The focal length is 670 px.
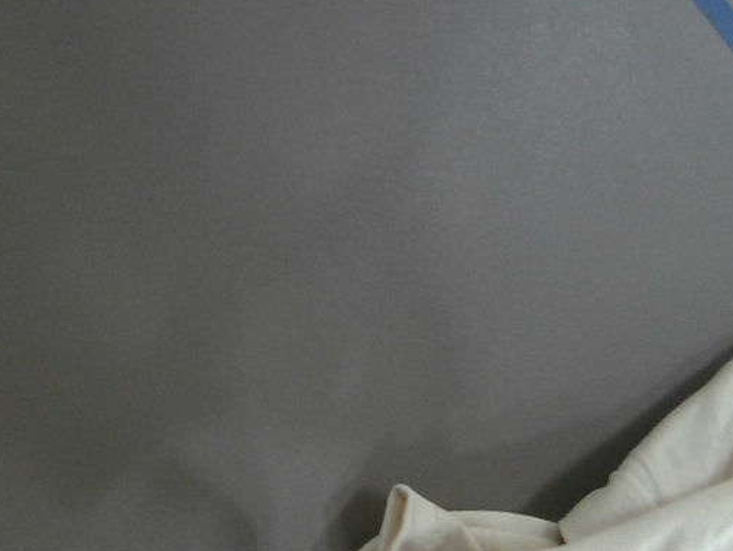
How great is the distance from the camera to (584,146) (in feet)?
0.628

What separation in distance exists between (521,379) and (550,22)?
0.327ft

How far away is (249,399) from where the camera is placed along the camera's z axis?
16.0 cm

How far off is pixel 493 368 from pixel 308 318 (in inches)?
2.17

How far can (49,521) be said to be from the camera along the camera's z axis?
0.145 metres

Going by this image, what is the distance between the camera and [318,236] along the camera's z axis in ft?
0.541

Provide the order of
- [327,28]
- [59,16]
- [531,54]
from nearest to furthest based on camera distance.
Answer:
[59,16] → [327,28] → [531,54]

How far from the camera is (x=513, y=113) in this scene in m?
0.183

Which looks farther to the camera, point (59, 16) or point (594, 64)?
point (594, 64)

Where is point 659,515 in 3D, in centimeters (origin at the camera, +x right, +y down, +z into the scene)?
(8.2, 6.7, 18.9)

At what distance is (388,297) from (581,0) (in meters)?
0.101

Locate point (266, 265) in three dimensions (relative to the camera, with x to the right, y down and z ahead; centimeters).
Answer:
(-2.4, -0.2, 16.0)

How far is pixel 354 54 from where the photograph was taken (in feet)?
0.546

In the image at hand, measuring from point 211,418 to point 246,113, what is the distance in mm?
72

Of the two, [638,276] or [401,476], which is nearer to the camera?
[401,476]

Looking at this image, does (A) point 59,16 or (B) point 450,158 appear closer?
(A) point 59,16

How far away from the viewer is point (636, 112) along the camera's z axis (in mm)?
198

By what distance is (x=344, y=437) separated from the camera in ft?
0.557

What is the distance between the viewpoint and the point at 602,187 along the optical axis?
194 millimetres

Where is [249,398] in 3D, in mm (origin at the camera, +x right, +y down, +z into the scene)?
(-28, 29, 160)

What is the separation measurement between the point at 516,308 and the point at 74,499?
120mm

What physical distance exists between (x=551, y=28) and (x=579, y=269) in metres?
0.068

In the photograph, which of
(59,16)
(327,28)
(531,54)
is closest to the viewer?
(59,16)
